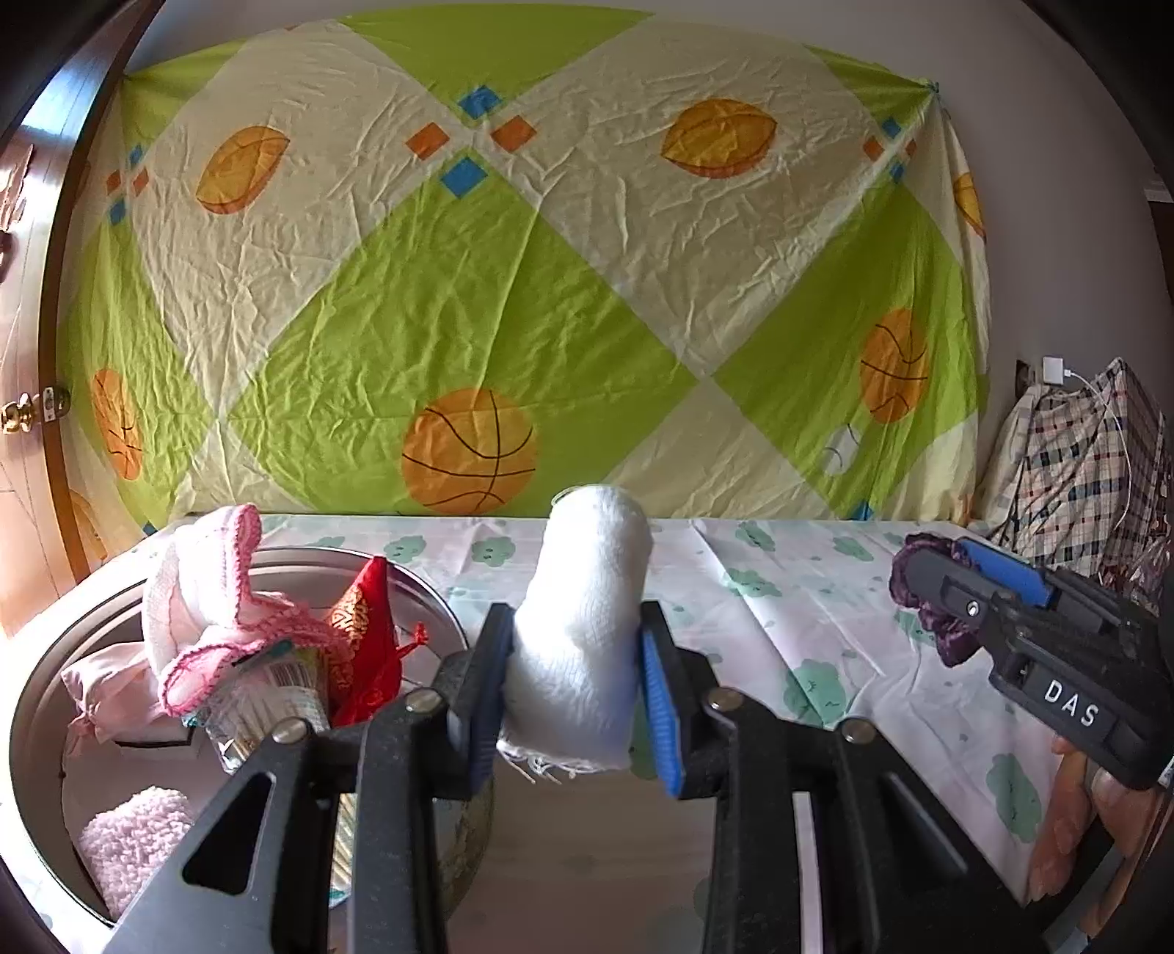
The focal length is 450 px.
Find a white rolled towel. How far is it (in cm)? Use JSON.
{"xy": [588, 623], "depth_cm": 10.3}
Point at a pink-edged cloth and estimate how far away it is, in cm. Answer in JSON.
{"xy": [212, 602], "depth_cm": 14.5}
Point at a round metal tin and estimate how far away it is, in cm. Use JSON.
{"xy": [432, 599], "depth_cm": 21.3}
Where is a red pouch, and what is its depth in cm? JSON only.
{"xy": [367, 640], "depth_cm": 19.8}
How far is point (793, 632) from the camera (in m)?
0.293
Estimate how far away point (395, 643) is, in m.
0.211
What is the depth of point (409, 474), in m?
0.459
